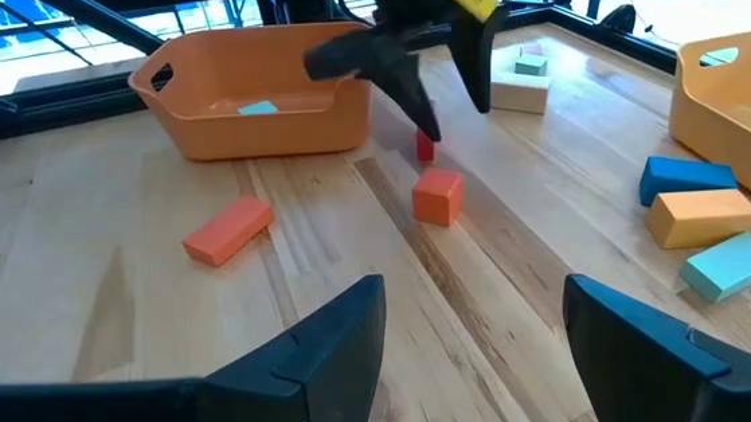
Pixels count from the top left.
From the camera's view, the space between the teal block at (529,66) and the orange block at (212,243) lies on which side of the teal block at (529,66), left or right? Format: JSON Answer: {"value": "left"}
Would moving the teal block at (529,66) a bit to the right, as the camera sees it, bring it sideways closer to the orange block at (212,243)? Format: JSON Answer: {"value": "no"}
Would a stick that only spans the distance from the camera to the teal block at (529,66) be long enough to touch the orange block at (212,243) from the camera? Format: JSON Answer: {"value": "yes"}
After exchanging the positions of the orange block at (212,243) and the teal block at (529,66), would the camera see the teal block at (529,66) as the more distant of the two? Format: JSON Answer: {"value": "no"}
